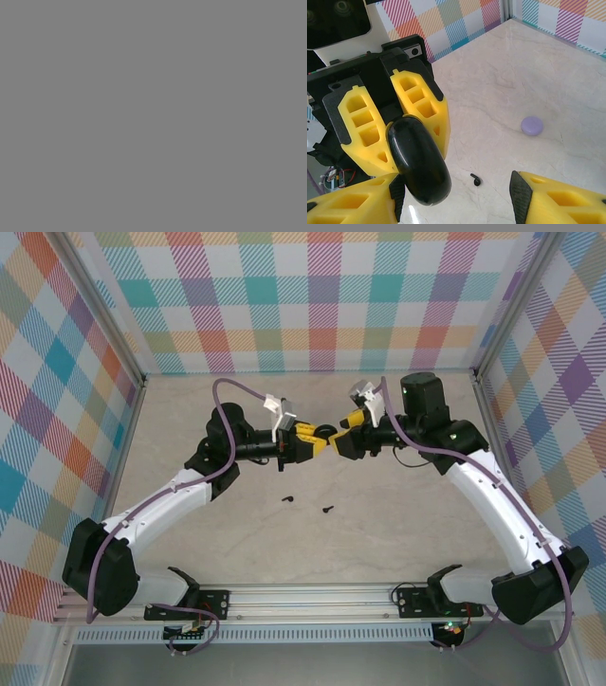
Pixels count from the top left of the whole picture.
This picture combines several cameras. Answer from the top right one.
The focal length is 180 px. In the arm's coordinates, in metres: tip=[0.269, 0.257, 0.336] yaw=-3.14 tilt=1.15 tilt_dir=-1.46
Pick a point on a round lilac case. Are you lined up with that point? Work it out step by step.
Round lilac case: at (532, 125)
Where the gripper would land if it went straight down: (457, 181)
Offset right in the image ≈ 0.114 m
Offset up in the image ≈ 0.222 m
Image right, in the arm's axes = (cos(yaw), sin(yaw)) = (cos(-3.14), sin(-3.14)) = (-1.000, -0.002)
Image up, in the arm's axes = (-sin(yaw), cos(yaw)) = (0.002, -1.000)
Move = offset right · image right + offset up · image up = 0.114 · (-1.000, -0.002) + 0.222 · (0.002, -1.000) = (-0.114, -0.222) m
Goal = tip + move = (0.269, 0.257) + (-0.114, -0.222) = (0.155, 0.035) m
Length of the move = √((-0.114)² + (-0.222)²) = 0.250 m
Lined up (within 0.02 m)? 0.250 ≥ 0.02, so no
